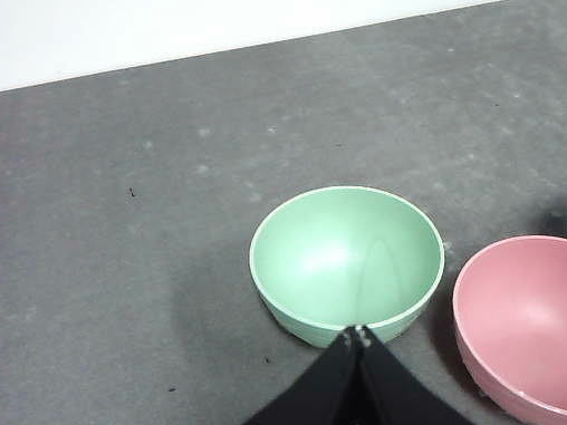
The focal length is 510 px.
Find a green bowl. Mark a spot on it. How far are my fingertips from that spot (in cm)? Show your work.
Where the fingertips would meet: pixel (356, 342), depth ≈ 13.3 cm
Green bowl: pixel (344, 256), depth ≈ 46.6 cm
Forward = object depth − fingertip depth = 46.6 − 13.3 = 33.3 cm
Right of the fingertips ≈ -1.1 cm
Down from the fingertips ≈ -1.3 cm
Total distance = √(forward² + right² + down²) = √(33.3² + (-1.1)² + (-1.3)²) = 33.3 cm
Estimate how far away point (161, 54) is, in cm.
75.5
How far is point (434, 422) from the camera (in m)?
0.083
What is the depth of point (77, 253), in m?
0.486
